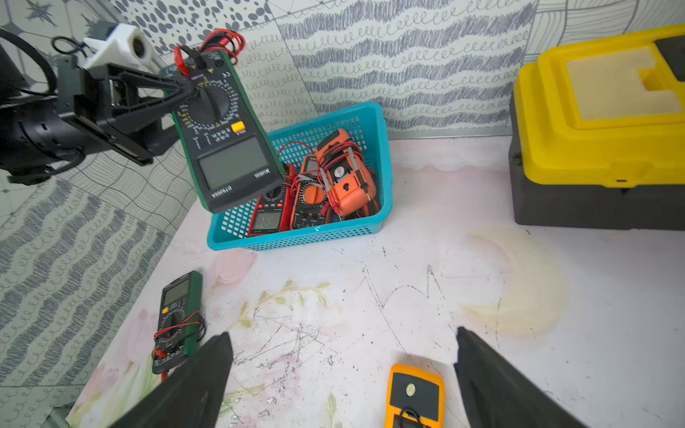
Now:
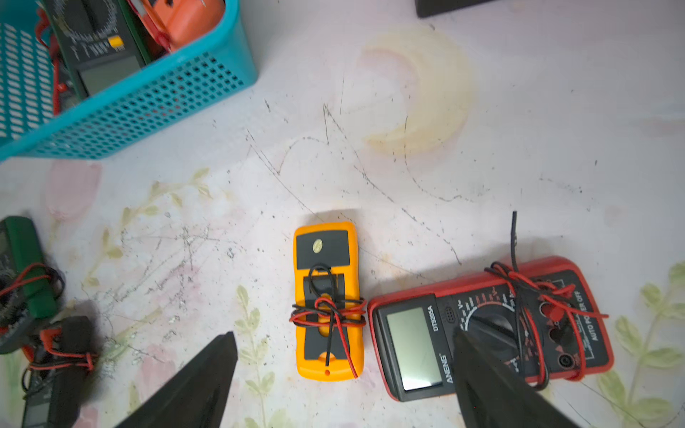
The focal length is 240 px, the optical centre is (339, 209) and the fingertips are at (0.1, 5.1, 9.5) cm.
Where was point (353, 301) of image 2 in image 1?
out of view
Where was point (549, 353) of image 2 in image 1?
out of view
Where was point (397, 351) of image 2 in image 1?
out of view
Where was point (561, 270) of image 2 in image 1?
out of view
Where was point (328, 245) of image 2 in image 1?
[420, 393]
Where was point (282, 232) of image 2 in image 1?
[376, 359]
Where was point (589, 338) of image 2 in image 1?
out of view
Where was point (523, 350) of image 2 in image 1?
out of view
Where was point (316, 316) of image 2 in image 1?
out of view
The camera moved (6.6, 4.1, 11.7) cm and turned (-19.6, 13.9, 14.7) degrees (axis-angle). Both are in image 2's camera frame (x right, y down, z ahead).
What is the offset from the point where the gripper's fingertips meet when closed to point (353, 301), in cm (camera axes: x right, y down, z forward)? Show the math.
Match in image 1: out of view, so can't triangulate
Depth by eye ≈ 23.1 cm
Right of the camera ≈ 1.4 cm
Down from the camera ≈ 8.2 cm
From the fingertips = (right, down, depth) - fingertips = (1.4, 8.2, 23.1) - (0.1, 5.1, 9.5) = (1.3, 3.1, 13.6) cm
Between the fingers? no
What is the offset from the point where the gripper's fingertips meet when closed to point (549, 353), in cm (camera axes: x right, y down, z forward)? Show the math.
Match in image 1: out of view, so can't triangulate
Depth by eye ≈ 19.7 cm
Right of the camera ≈ 17.3 cm
Down from the camera ≈ 11.1 cm
From the fingertips = (right, down, depth) - fingertips = (17.3, 11.1, 19.7) - (0.1, 5.1, 9.5) = (17.2, 6.0, 10.2) cm
Between the fingers? no
